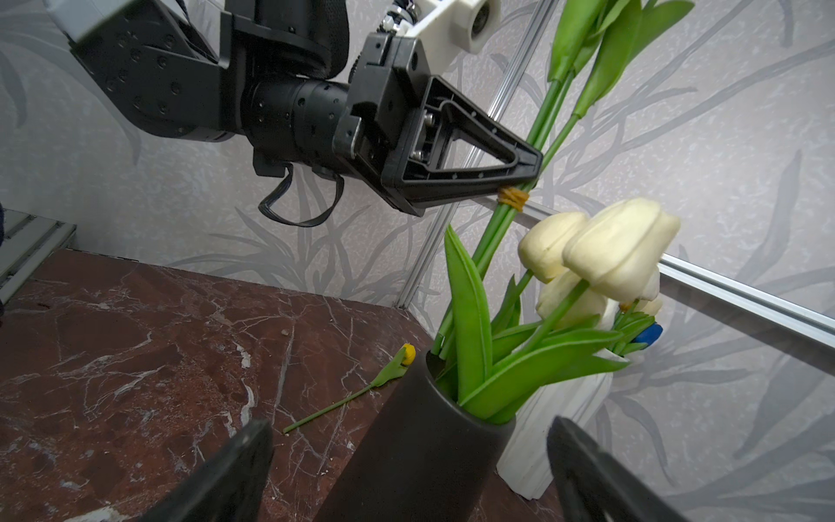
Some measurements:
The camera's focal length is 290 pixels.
Question: If a printed copy of the photo were rotated by 180 degrees once, where would the tulip located at x=613, y=252 be, right or left?
a: right b: left
Answer: b

Question: Under the convention that brightness falls off with distance from the lens in a depth image, which object shows up more brightly, the black vase located at x=422, y=464 or the long thin green stem located at x=369, y=386?
a: the black vase b: the long thin green stem
Answer: a

Question: If the gripper's lateral error is its position minus the tulip located at x=613, y=252's, with leftward positive in the camera view, is that error negative or positive?
a: positive b: negative
Answer: a

Question: Plotting raw top-origin pixel (x, y) centers on a standard y-up chart, which point sits nearer the chart's bottom, the long thin green stem located at x=369, y=386 or the tulip located at x=613, y=252?
a: the tulip b: the long thin green stem
Answer: a

